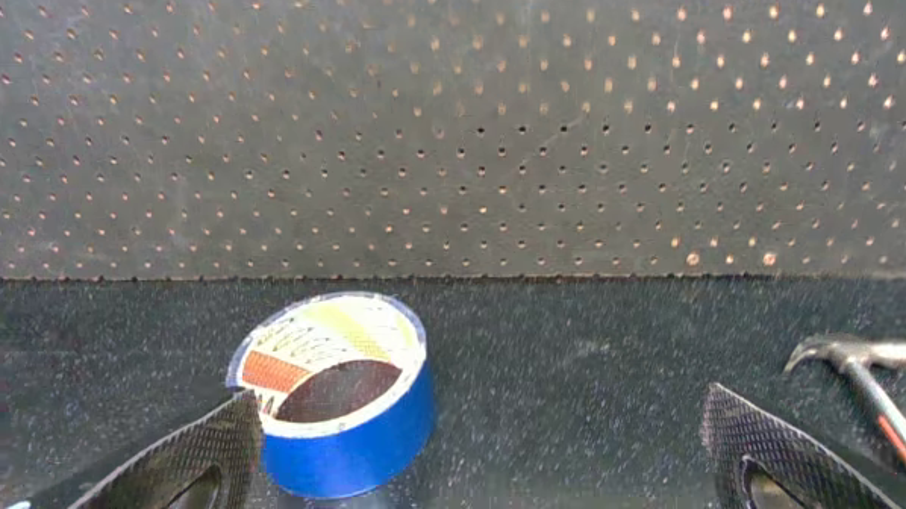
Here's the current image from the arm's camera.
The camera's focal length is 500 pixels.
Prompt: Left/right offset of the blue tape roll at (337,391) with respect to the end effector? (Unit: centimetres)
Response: From here, 8.3 centimetres left.

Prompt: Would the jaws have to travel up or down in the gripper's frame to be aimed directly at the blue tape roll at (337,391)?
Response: Shift down.

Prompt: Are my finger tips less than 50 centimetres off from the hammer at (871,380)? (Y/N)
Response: Y

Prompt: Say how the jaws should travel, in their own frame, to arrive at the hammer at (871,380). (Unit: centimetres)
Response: Move 18.9 centimetres right, 10.1 centimetres down and 11.0 centimetres forward.

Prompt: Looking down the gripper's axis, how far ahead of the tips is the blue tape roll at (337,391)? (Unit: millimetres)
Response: Still 128 millimetres.

